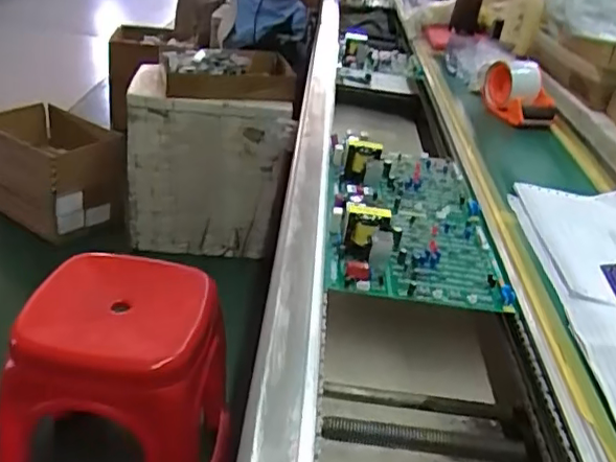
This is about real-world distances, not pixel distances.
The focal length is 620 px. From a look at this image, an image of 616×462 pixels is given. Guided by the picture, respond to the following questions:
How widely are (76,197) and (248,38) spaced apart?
2.349ft

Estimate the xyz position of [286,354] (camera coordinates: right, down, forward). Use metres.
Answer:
(-0.017, 0.095, 0.478)

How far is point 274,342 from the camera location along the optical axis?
48.4 cm

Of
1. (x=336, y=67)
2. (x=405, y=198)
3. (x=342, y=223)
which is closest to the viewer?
(x=342, y=223)

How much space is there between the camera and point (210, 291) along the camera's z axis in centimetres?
108.6

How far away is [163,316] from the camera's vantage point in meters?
0.936

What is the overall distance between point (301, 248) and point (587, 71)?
723 mm

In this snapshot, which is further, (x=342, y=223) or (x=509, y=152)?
(x=509, y=152)

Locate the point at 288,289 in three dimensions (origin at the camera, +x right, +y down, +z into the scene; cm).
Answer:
(-1.8, 5.2, 55.4)

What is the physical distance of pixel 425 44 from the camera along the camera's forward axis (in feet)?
4.628

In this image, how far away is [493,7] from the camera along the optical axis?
1.459m

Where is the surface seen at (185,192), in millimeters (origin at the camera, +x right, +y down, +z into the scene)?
(-321, -100, 1632)

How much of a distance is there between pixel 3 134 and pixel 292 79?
0.877m

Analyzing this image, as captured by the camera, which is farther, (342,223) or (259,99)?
(259,99)

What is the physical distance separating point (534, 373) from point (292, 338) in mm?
208

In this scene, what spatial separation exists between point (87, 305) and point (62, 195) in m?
1.041

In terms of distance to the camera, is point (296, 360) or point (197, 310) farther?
point (197, 310)

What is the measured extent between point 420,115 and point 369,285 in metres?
0.814

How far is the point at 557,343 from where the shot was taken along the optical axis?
1.734 ft

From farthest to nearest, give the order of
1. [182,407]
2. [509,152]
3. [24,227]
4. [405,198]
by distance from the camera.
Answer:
1. [24,227]
2. [509,152]
3. [182,407]
4. [405,198]

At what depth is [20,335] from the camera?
897 mm

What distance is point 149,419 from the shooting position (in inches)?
36.42

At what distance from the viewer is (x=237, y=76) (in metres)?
1.684
